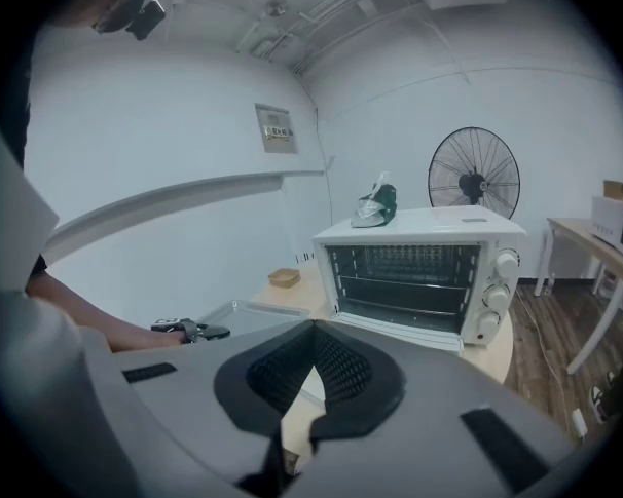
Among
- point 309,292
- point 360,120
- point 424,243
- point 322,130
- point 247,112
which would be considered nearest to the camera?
point 424,243

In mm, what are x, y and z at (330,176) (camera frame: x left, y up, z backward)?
(-240, 934, -1863)

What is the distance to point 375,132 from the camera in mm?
1355

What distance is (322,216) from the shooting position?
1926mm

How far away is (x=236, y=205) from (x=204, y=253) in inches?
19.45

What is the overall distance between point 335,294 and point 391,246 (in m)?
0.208

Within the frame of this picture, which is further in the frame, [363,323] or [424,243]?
[363,323]

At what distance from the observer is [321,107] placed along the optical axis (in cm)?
159.8

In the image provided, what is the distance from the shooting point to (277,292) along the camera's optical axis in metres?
0.705

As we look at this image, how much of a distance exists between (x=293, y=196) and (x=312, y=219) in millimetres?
353

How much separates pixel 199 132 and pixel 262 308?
1328mm

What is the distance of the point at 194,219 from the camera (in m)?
1.050

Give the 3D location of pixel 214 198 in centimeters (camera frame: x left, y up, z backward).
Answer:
(81.0, 41.7, -114.4)

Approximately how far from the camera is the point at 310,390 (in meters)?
0.235

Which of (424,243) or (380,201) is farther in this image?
(380,201)

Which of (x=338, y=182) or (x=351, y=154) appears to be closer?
(x=351, y=154)

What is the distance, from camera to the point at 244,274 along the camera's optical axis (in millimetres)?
1363

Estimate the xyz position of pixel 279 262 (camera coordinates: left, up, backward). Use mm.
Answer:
(343, -142, -1623)

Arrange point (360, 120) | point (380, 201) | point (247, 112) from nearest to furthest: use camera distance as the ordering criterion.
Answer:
point (380, 201) → point (247, 112) → point (360, 120)

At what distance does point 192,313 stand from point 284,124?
6.703ft

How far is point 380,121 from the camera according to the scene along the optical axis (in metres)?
1.275

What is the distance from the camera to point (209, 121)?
35.23 inches

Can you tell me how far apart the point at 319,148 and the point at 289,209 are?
3.101 feet
